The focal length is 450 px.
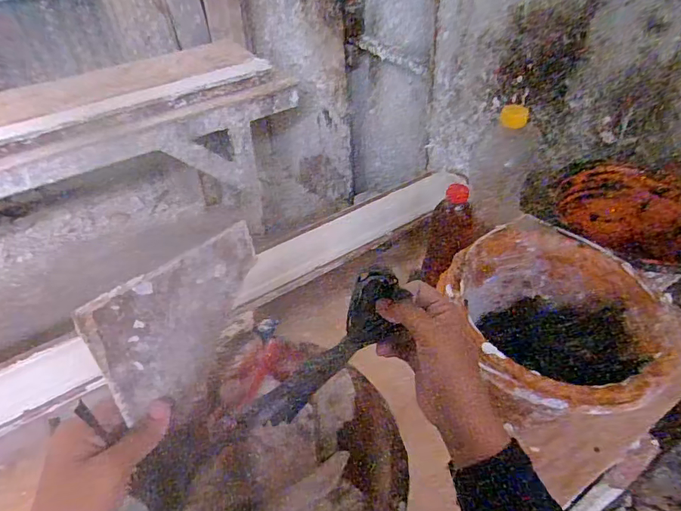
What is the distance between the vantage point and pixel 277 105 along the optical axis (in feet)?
5.583

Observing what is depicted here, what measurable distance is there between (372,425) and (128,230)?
2287mm

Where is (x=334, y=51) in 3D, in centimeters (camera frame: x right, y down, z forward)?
(-2.9, -81.0, 179.4)

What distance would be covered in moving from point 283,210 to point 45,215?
48.20 inches

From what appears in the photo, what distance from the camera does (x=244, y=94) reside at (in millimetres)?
1611

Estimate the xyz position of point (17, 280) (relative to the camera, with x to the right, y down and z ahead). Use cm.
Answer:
(-163.6, 12.4, 218.3)

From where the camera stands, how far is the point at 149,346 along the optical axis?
0.282 meters

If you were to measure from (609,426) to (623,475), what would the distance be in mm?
94

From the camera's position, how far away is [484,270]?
2.148 feet

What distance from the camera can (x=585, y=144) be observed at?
3.423 feet

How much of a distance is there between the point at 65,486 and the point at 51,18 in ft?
7.769

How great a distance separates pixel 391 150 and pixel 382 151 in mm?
56

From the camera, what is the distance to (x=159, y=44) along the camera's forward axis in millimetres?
2030

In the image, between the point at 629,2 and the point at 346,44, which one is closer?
the point at 629,2

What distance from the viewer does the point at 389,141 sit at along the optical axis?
6.334ft

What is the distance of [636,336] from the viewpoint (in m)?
0.584

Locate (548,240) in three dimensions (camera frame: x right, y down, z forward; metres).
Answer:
(0.291, -0.021, 0.654)

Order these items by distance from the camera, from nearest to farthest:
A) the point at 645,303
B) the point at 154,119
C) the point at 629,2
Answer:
the point at 645,303 < the point at 629,2 < the point at 154,119

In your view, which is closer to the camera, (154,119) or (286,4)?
(154,119)

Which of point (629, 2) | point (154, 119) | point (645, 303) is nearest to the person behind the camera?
point (645, 303)

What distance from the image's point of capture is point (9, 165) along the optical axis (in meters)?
1.244

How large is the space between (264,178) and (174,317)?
96.49 inches

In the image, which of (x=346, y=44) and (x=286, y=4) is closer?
(x=346, y=44)
